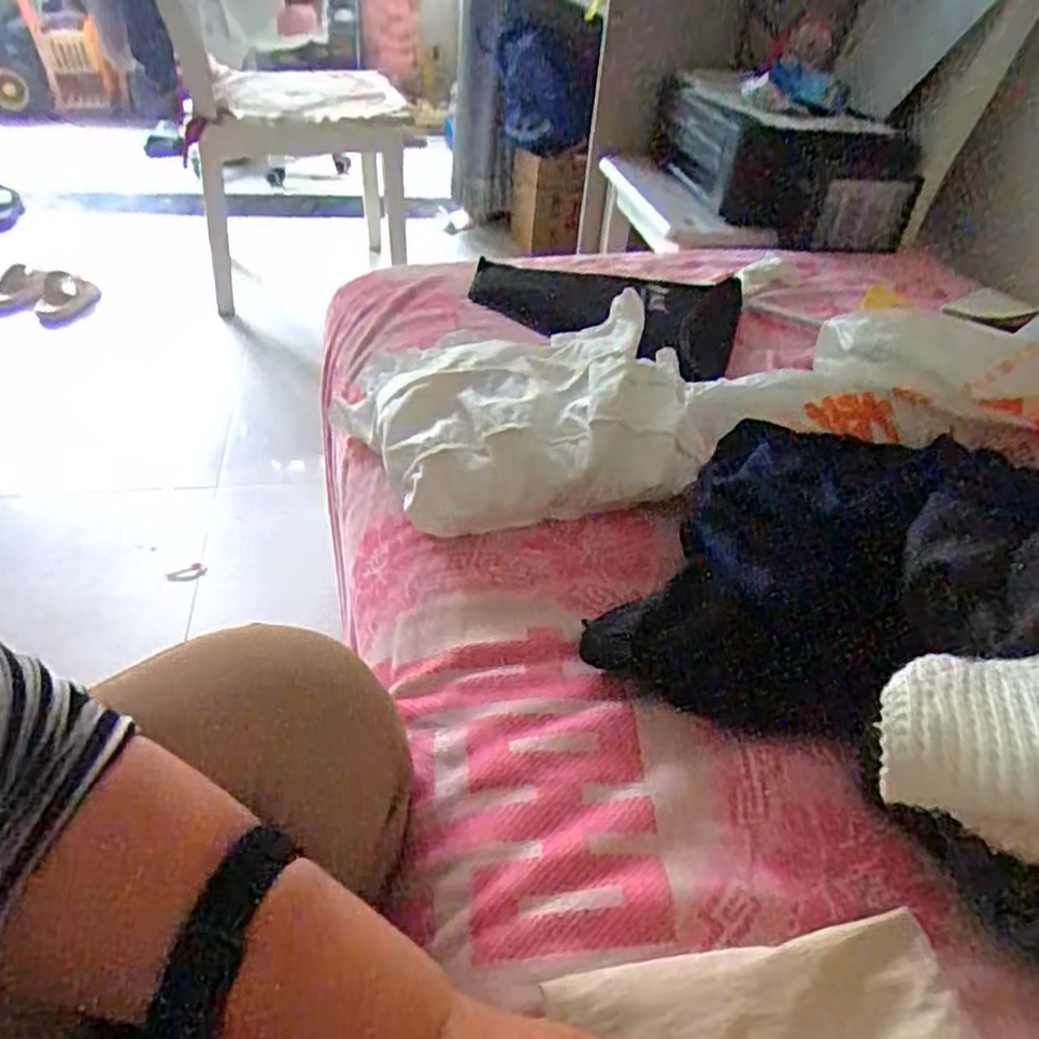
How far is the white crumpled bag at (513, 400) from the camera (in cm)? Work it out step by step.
Edge pixels: (350, 436), (674, 353)
Real span ≈ 29.2 cm
Span in the image = √((674 - 350)² + (436 - 353)²) = 334 px
Focal length ≈ 770 px
Depth = focal length × real span / span in the image = 770 × 29.2 / 334 = 67.3 cm
